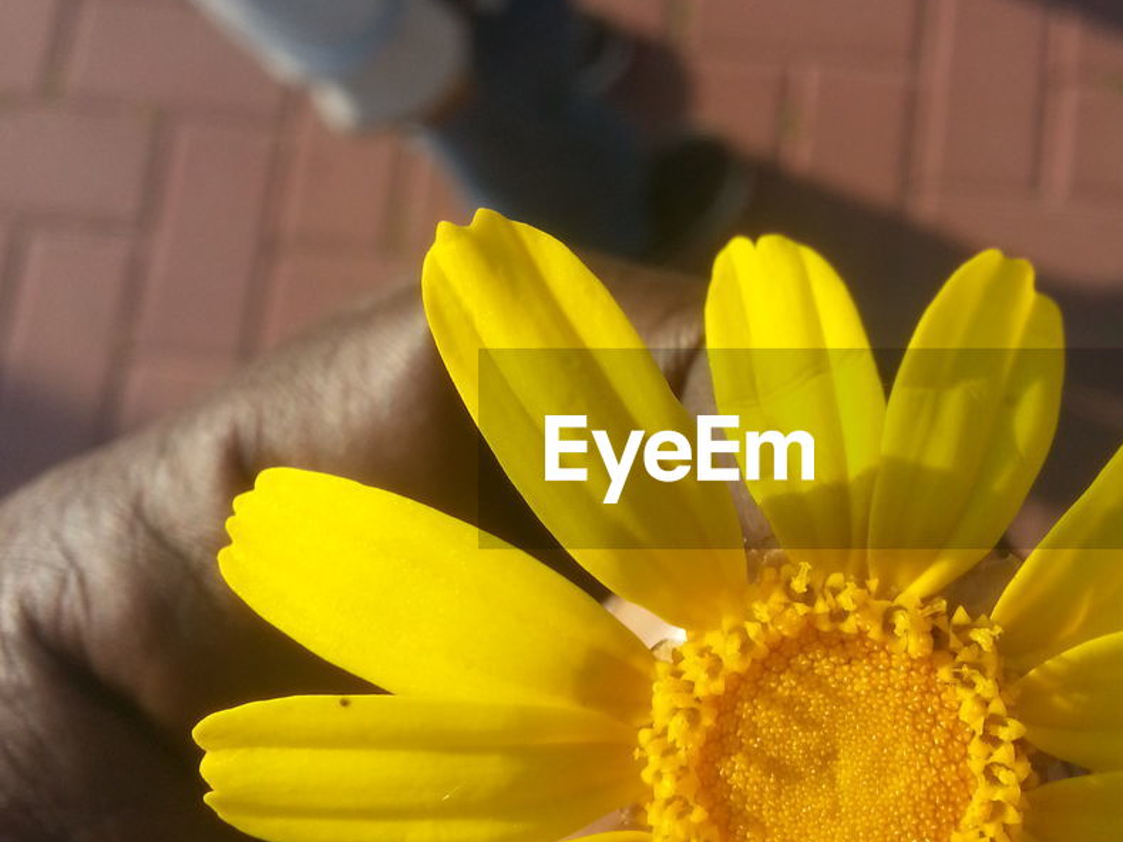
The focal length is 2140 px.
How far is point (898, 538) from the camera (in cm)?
11.0
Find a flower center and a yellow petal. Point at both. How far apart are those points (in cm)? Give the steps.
Flower center: pixel (834, 771), depth ≈ 10.8 cm
Yellow petal: pixel (414, 774), depth ≈ 10.4 cm
Gap in the image plane ≈ 2.1 cm
Depth gap = 10.8 - 10.4 = 0.4 cm
Straight-line distance = √(gap in the image plane² + depth gap²) = √(2.1² + 0.4²) = 2.1 cm
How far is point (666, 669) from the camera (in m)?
0.110
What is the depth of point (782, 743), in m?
0.109
